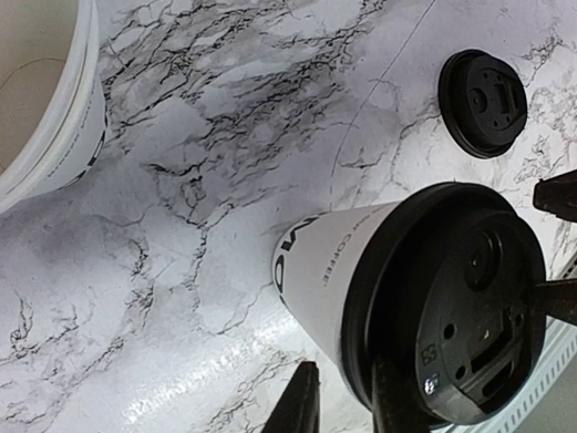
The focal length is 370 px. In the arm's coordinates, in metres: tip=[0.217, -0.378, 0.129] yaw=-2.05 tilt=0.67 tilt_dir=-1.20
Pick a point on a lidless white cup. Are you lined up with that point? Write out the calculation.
Lidless white cup: at (37, 74)
Going straight down, the gripper lands at: (343, 373)
Gap right in the image: about -0.123 m
Gap up in the image: about 0.116 m
Image right, in the arm's axes = (cos(yaw), sin(yaw)) = (cos(-2.05), sin(-2.05)) = (-0.461, -0.887)
Image up, in the arm's axes = (-sin(yaw), cos(yaw)) = (0.887, -0.461)
Move = gap right * image right + gap up * image up = -0.123 * (-0.461, -0.887) + 0.116 * (0.887, -0.461) = (0.160, 0.056) m
New position = tip + move = (0.217, -0.378) + (0.160, 0.056) = (0.377, -0.322) m
Distance to move = sqrt(0.160^2 + 0.056^2) = 0.170 m
Lined up (within 0.02 m)? 0.170 >= 0.02, so no
